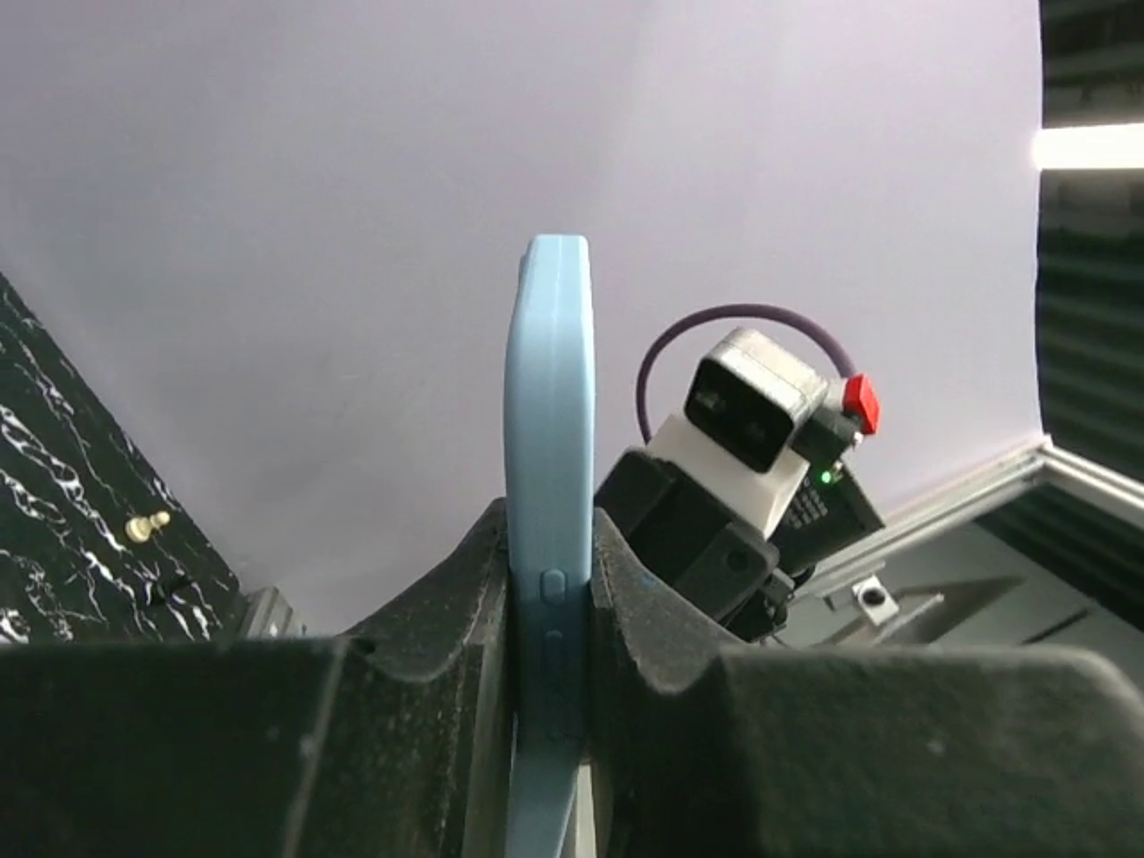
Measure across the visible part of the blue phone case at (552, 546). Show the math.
Physical size ≈ 1.2 cm
Edge pixels: (508, 546), (590, 546)
Apparent size = 590 − 508 = 82 px
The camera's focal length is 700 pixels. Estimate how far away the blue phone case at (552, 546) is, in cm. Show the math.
Distance = focal length × physical size / apparent size = 700 × 1.2 / 82 = 10.2 cm
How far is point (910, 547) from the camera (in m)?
0.884
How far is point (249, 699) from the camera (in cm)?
3.2
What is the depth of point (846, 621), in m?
0.894
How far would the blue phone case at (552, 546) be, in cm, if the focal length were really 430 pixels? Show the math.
Distance = focal length × physical size / apparent size = 430 × 1.2 / 82 = 6.3 cm
